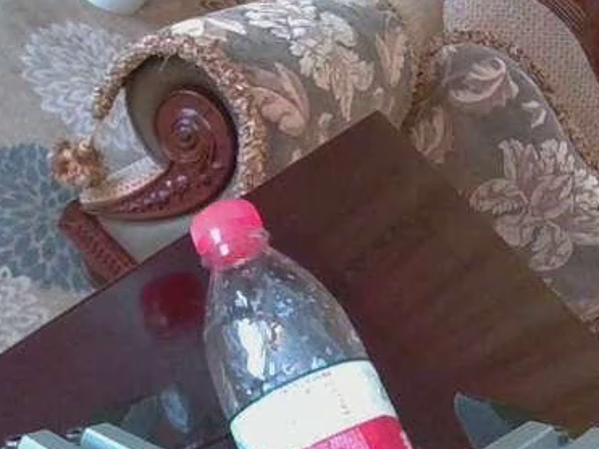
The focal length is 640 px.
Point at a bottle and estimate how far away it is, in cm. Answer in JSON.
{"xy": [299, 390], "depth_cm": 23.2}
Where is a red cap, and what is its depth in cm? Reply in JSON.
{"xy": [228, 226], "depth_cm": 27.6}
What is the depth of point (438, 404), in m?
0.360
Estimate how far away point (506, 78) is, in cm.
129.6
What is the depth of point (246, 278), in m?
0.270
